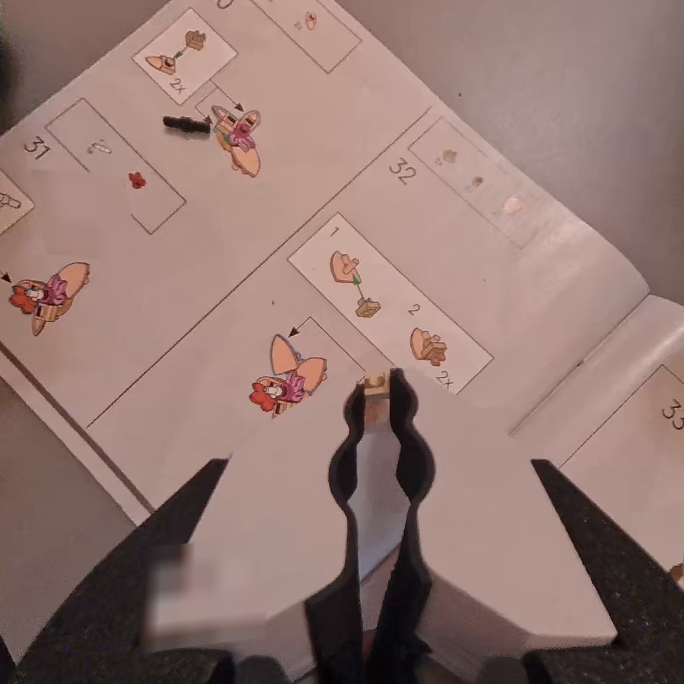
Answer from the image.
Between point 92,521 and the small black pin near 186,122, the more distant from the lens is the small black pin near 186,122.
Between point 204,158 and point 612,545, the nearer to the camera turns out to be point 612,545.
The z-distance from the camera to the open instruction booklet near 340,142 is 180 mm.
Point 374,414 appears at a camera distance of 152 mm.
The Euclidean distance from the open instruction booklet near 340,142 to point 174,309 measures 82 mm.
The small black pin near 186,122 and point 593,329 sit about 157 mm from each other.
